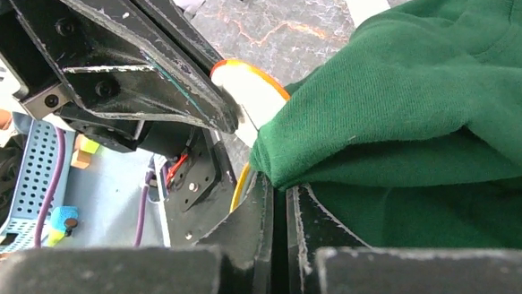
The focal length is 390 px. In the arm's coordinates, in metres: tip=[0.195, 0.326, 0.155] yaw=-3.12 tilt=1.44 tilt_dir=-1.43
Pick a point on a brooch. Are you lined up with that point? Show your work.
Brooch: pixel (253, 96)
Where the gripper would land if lowered straight down: (436, 241)
Offset right in the picture ≈ 0.018 m (measured in the arm's xy plane; from this camera angle, the point appears left of the landing spot)
Offset up in the picture ≈ 0.012 m
Picture right, in the arm's axes = (cos(yaw), sin(yaw)) = (cos(-3.12), sin(-3.12)) = (-1.000, -0.022)
Picture up, in the arm's axes = (-sin(yaw), cos(yaw)) = (0.022, -1.000)
Move = offset right × picture right + offset up × picture up = 0.018 × (-1.000, -0.022) + 0.012 × (0.022, -1.000) = (-0.018, -0.012) m
Goal = tip + move = (0.195, 0.326) + (-0.018, -0.012) = (0.177, 0.314) m
Length of the move = √((-0.018)² + (-0.012)²) = 0.022 m
Lined up (within 0.02 m)? 0.022 ≥ 0.02, so no
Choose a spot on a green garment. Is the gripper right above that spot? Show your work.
Green garment: pixel (491, 78)
Where the gripper would land if lowered straight down: (436, 241)
Offset right in the picture ≈ 0.072 m
Offset up in the picture ≈ 0.037 m
Picture right, in the arm's axes = (cos(yaw), sin(yaw)) = (cos(-3.12), sin(-3.12)) = (-1.000, -0.022)
Picture up, in the arm's axes = (-sin(yaw), cos(yaw)) = (0.022, -1.000)
Move = offset right × picture right + offset up × picture up = 0.072 × (-1.000, -0.022) + 0.037 × (0.022, -1.000) = (-0.071, -0.039) m
Goal = tip + move = (0.195, 0.326) + (-0.071, -0.039) = (0.124, 0.287) m
Length of the move = √((-0.071)² + (-0.039)²) = 0.081 m
Lined up (within 0.02 m)? 0.081 ≥ 0.02, so no
